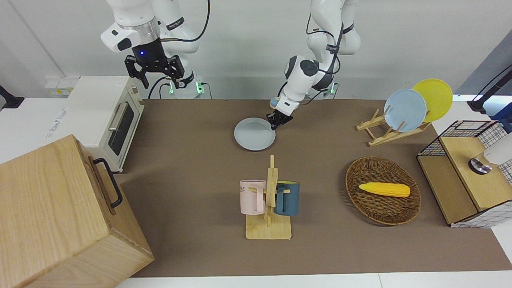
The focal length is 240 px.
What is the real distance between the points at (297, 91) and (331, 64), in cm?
18.2
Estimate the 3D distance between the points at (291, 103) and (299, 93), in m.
0.052
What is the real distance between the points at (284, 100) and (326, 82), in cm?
17.8
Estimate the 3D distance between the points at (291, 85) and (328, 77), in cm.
16.3
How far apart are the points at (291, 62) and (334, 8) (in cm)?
22.4
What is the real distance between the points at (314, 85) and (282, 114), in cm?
16.9
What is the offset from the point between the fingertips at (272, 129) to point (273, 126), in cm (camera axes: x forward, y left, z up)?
-2.9, 0.0, 0.9
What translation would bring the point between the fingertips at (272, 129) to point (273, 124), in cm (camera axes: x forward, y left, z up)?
-4.5, -0.2, 1.9
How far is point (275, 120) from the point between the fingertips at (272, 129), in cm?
6.9
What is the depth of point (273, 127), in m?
1.106
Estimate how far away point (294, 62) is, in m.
0.919
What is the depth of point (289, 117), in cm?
108.4
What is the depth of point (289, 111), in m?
0.925
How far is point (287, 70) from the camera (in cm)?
94.1
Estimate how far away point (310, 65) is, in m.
0.860
